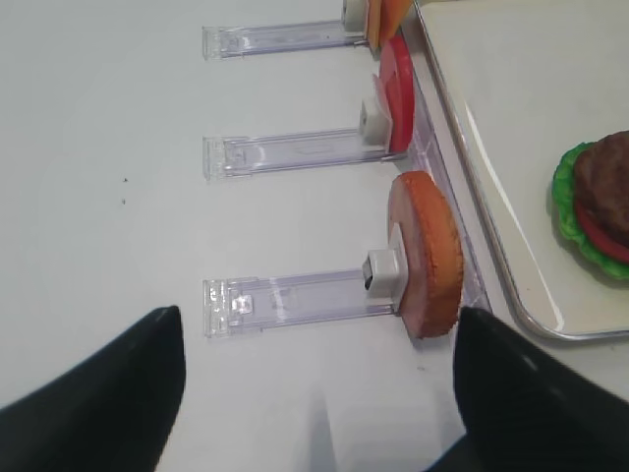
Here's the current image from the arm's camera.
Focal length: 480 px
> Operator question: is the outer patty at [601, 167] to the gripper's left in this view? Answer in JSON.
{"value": false}
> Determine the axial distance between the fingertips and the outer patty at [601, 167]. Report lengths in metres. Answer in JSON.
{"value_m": 0.20}
